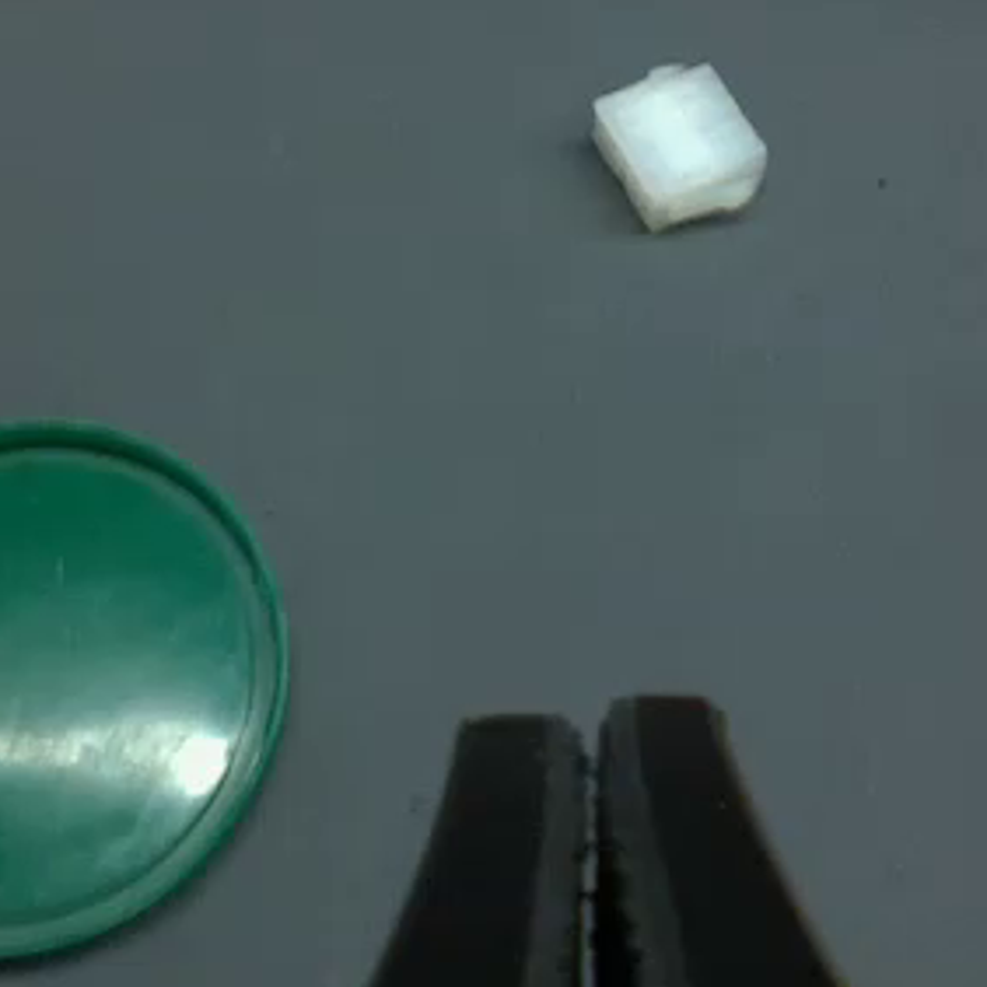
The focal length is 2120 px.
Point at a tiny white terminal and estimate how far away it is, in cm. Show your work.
Position in the image: (680, 145)
Endpoints: (645, 73), (715, 214)
Size in pixels = √((715 - 645)² + (214 - 73)²) = 157 px
Physical size ≈ 2.9 cm
Distance from the camera = focal length · physical size / size in pixels = 2120 · 2.9 / 157 = 39.2 cm
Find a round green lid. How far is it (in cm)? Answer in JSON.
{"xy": [15, 684], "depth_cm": 33.9}
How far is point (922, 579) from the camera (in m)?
0.35
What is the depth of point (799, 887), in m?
0.33
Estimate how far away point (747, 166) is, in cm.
38.2
